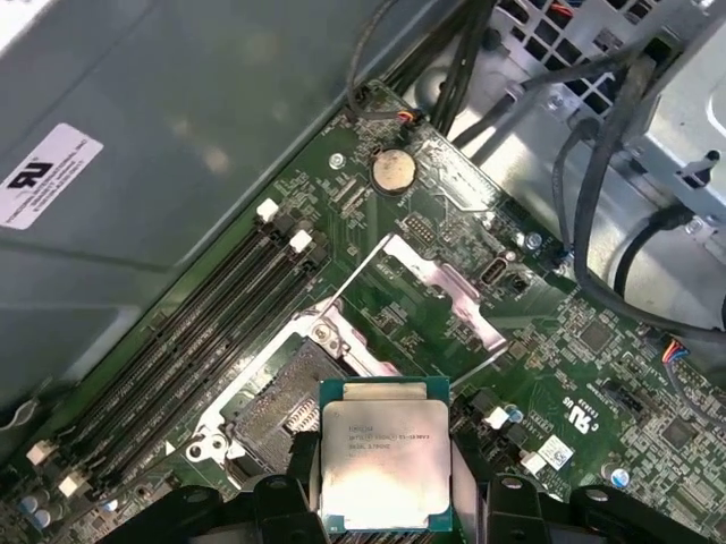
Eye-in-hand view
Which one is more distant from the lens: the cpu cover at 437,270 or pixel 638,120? cpu cover at 437,270
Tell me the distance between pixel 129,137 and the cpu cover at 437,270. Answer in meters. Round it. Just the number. 0.14
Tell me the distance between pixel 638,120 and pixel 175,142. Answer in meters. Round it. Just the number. 0.14
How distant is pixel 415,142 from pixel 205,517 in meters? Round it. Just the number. 0.18
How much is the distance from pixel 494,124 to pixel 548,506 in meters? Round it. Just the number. 0.18
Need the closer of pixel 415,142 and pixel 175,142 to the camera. pixel 175,142
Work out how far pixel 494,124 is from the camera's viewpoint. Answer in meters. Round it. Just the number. 0.23
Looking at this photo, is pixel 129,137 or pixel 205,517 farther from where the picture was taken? pixel 129,137
